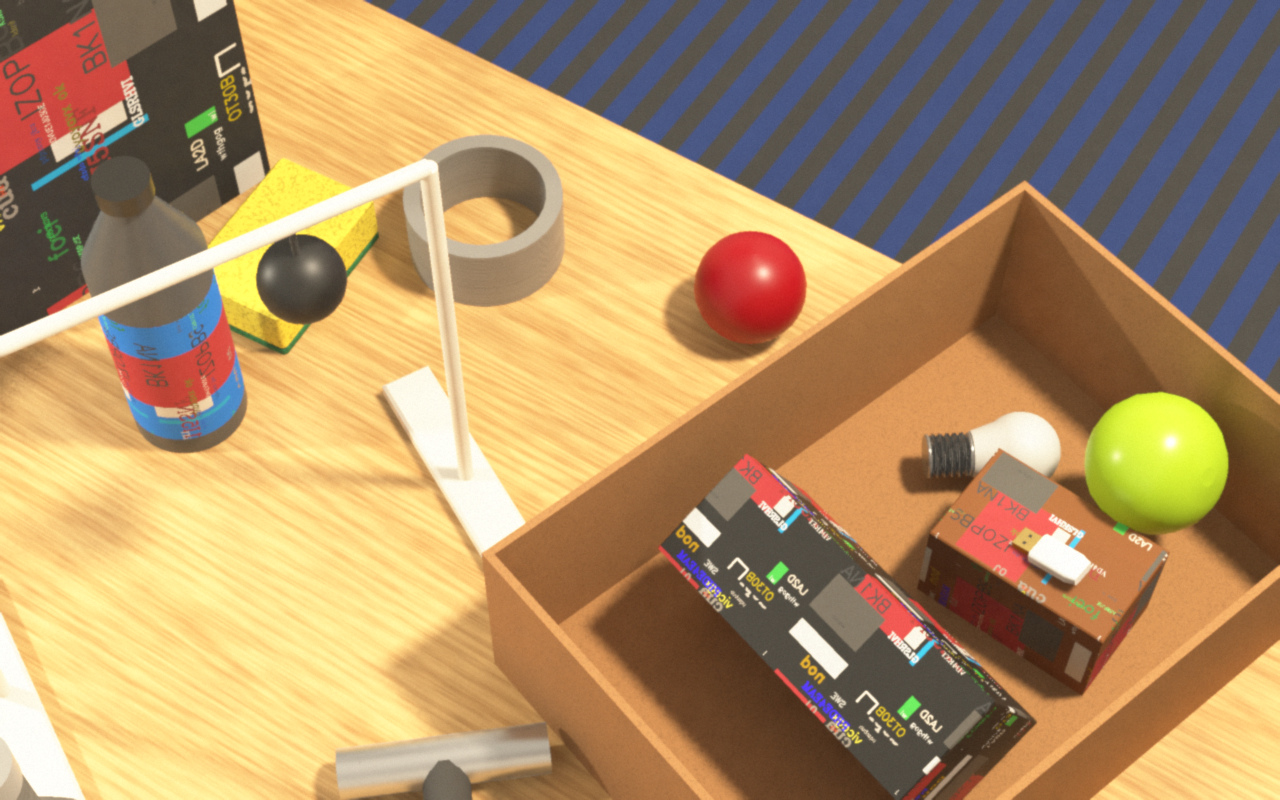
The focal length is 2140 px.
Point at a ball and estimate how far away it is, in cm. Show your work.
Pixel: (301, 280)
Endpoints: (256, 279), (347, 279)
Apparent size = 347 − 256 = 91 px
True size ≈ 4.2 cm
Distance from the camera = focal length × true size ÷ apparent size = 2140 × 4.2 ÷ 91 = 98.8 cm
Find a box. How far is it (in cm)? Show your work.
Pixel: (1027, 593)
Endpoints: (949, 509), (1131, 627)
Apparent size = √((1131 − 949)² + (627 − 509)²) = 217 px
True size ≈ 11.4 cm
Distance from the camera = focal length × true size ÷ apparent size = 2140 × 11.4 ÷ 217 = 112.4 cm
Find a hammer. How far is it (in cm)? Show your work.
Pixel: (443, 762)
Endpoints: (338, 782), (549, 755)
Apparent size = √((549 − 338)² + (782 − 755)²) = 213 px
True size ≈ 10.9 cm
Distance from the camera = focal length × true size ÷ apparent size = 2140 × 10.9 ÷ 213 = 109.5 cm
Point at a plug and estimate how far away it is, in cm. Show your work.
Pixel: (1052, 556)
Endpoints: (1017, 536), (1084, 574)
Apparent size = √((1084 − 1017)² + (574 − 536)²) = 77 px
True size ≈ 4.1 cm
Distance from the camera = focal length × true size ÷ apparent size = 2140 × 4.1 ÷ 77 = 113.9 cm
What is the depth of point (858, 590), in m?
1.059
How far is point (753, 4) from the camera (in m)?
2.481
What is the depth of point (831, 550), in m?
1.069
